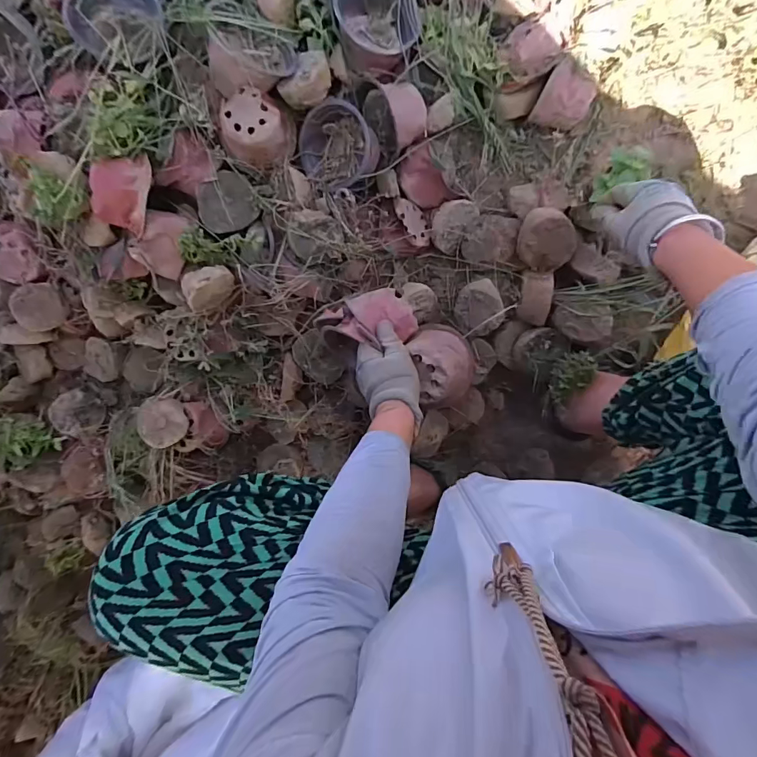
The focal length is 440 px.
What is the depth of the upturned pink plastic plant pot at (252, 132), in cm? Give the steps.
Endpoints: (257, 89), (257, 168)
Physical size ≈ 10.4 cm
Size in pixels = 168 - 89 = 79 px
Depth = focal length · physical size / size in pixels = 440 · 10.4 / 79 = 57.9 cm
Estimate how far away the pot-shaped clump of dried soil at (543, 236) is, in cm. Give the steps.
Endpoints: (547, 207), (547, 272)
Physical size ≈ 8.7 cm
Size in pixels = 272 - 207 = 65 px
Depth = focal length · physical size / size in pixels = 440 · 8.7 / 65 = 58.9 cm
